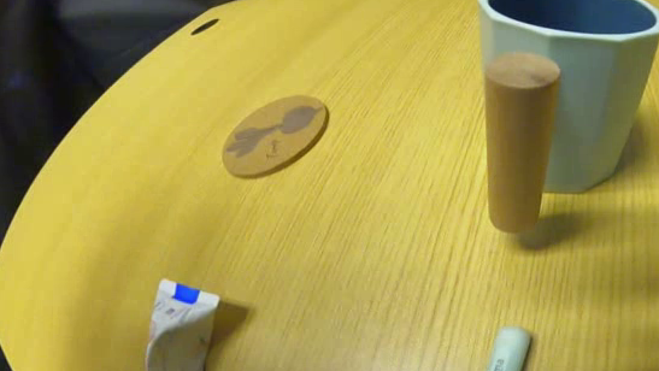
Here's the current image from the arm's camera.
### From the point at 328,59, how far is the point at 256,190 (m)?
Approximately 0.168 m.

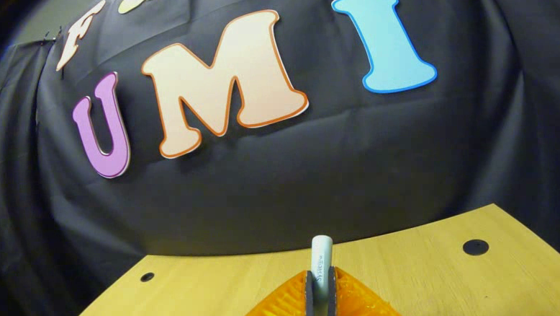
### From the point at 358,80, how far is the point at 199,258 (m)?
Approximately 0.671 m.

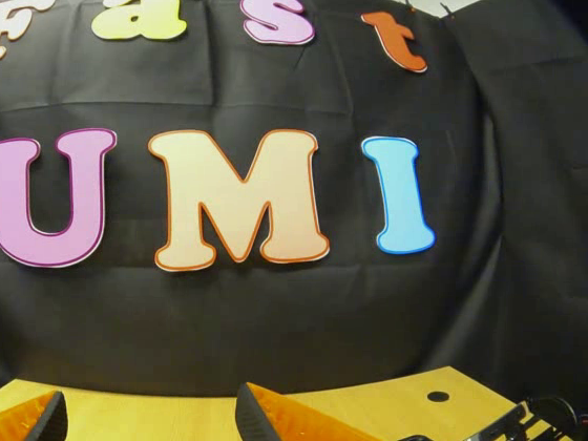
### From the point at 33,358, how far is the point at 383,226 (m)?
Approximately 0.804 m.

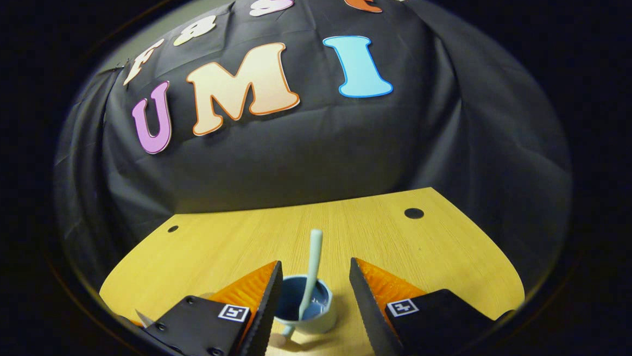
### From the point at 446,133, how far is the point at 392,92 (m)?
Approximately 0.273 m.

